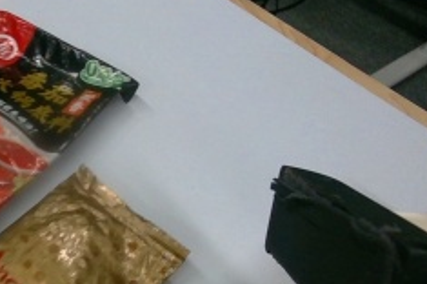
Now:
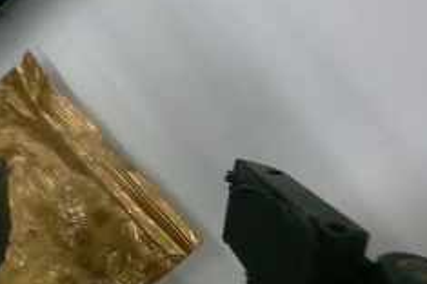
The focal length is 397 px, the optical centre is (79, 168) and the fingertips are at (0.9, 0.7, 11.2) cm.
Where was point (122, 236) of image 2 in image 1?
[145, 255]
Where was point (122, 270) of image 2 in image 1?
[147, 272]
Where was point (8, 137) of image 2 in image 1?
[76, 205]
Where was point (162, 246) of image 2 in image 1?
[168, 258]
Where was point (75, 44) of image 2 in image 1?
[104, 163]
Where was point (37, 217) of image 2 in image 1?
[97, 246]
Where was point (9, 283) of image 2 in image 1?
[86, 279]
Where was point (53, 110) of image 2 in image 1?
[98, 193]
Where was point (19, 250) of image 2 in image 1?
[90, 262]
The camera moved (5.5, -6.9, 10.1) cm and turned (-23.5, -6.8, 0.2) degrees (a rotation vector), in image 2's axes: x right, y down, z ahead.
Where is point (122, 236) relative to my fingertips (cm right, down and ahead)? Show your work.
In image 1: (145, 255)
Lens distortion: small
With the camera's turn undone = (145, 255) rotated by (23.5, 6.8, -0.2) degrees = (195, 89)
Parallax in y = 89 - 236 = -147 px
Pixels from centre = 89 - 168 = -79 px
Depth = (focal length × move down - pixels from centre × move ahead) / parallax = (397 × (-6.9) - (-79) × 10.1) / (-147) = (-2739.3 - (-797.9)) / (-147) = -1941.4 / (-147) = 13.2 cm
Right of the camera = (x - centre x) × depth / focal length = (122 - 79) × 13.2 / 397 = 1.4 cm
Down from the camera = (y - centre y) × depth / focal length = (236 - 168) × 13.2 / 397 = 2.3 cm
Offset = (right, down, depth) - fingertips = (1.4, 2.3, 13.2) - (0.9, 0.7, 11.2) = (0.5, 1.6, 2.0) cm
If I closed now, would that point be between the fingertips? no
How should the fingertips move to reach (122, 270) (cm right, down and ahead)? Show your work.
In image 1: (147, 272)
Lens distortion: small
With the camera's turn undone = (147, 272) rotated by (23.5, 6.8, -0.2) degrees = (195, 106)
Parallax in y = 106 - 270 = -164 px
Pixels from centre = 106 - 168 = -62 px
Depth = (focal length × move down - pixels from centre × move ahead) / parallax = (397 × (-6.9) - (-62) × 10.1) / (-164) = (-2739.3 - (-626.2)) / (-164) = -2113.1 / (-164) = 12.9 cm
Right of the camera = (x - centre x) × depth / focal length = (122 - 79) × 12.9 / 397 = 1.4 cm
Down from the camera = (y - centre y) × depth / focal length = (270 - 168) × 12.9 / 397 = 3.3 cm
Offset = (right, down, depth) - fingertips = (1.4, 3.3, 12.9) - (0.9, 0.7, 11.2) = (0.5, 2.6, 1.7) cm
If I closed now, would that point be between the fingertips? no
